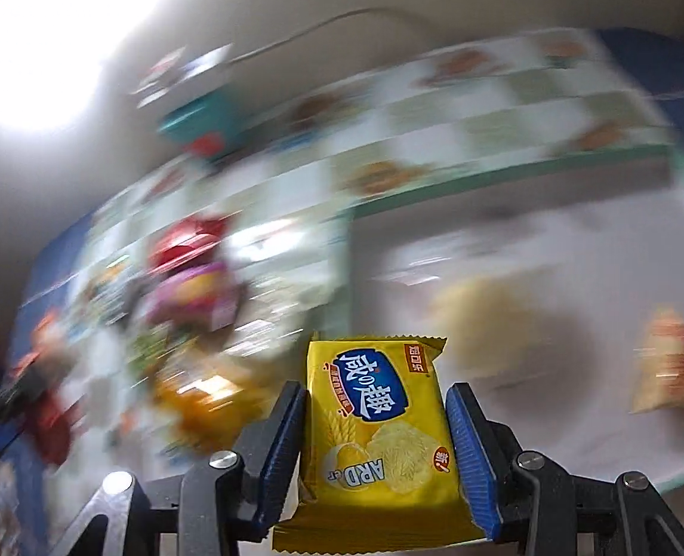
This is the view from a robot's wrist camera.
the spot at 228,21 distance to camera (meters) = 0.353
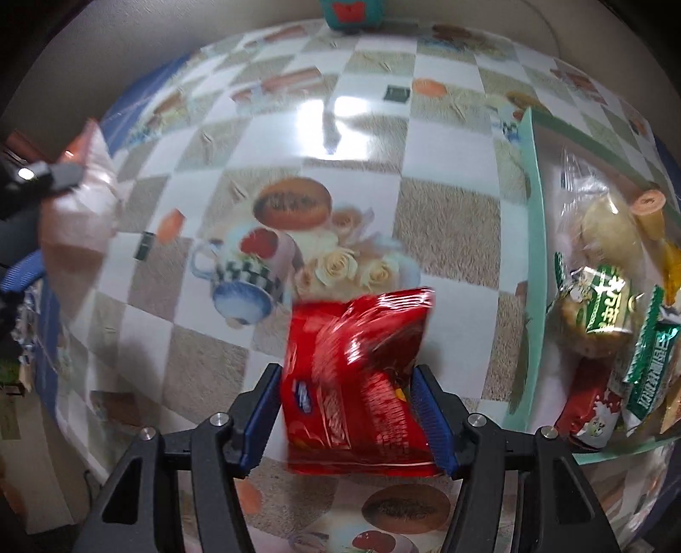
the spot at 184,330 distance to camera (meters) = 0.153
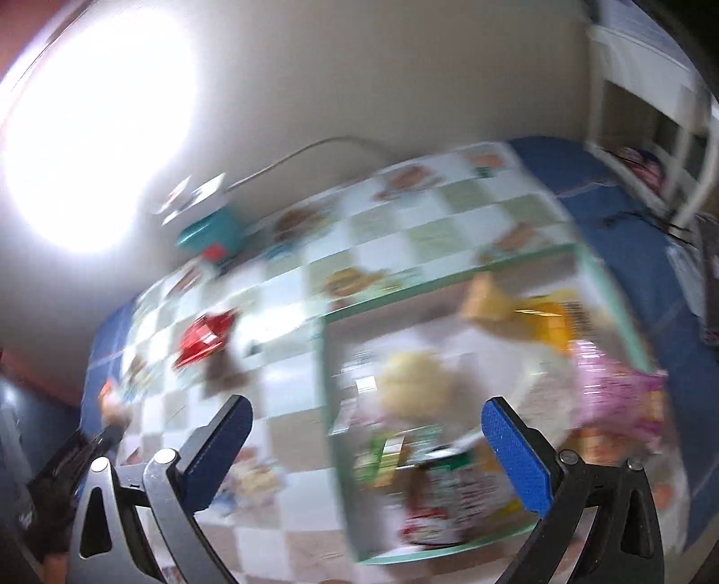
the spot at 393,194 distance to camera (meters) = 0.372
